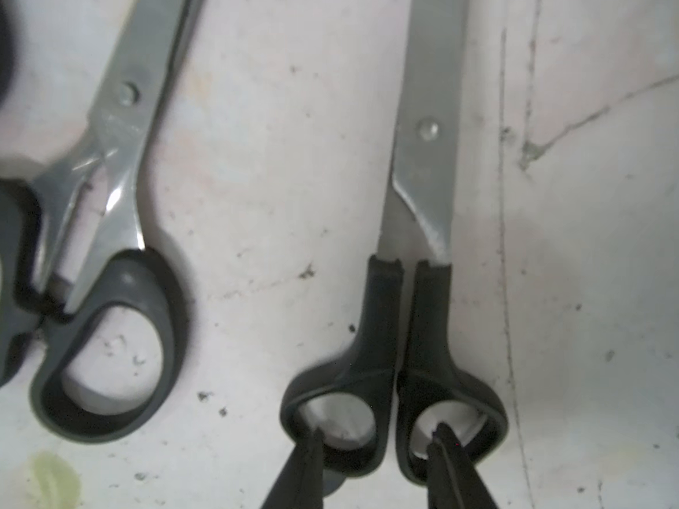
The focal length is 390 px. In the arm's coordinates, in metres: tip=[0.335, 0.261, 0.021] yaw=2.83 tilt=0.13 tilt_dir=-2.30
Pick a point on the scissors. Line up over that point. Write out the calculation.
Scissors: at (17, 213)
Spot straight below the gripper: (374, 441)
Error right in the image ≈ -0.069 m
Error up in the image ≈ 0.057 m
Image right, in the arm's axes = (cos(yaw), sin(yaw)) = (cos(2.83), sin(2.83)) = (-0.952, 0.307)
Image up, in the arm's axes = (-sin(yaw), cos(yaw)) = (-0.307, -0.952)
Move = error right × image right + error up × image up = -0.069 × (-0.952, 0.307) + 0.057 × (-0.307, -0.952) = (0.048, -0.075) m
Goal = tip + move = (0.335, 0.261) + (0.048, -0.075) = (0.383, 0.186) m
Length of the move = √(0.048² + (-0.075)²) = 0.089 m
Lined up to begin with (within 0.02 m)? 0.089 ≥ 0.02, so no
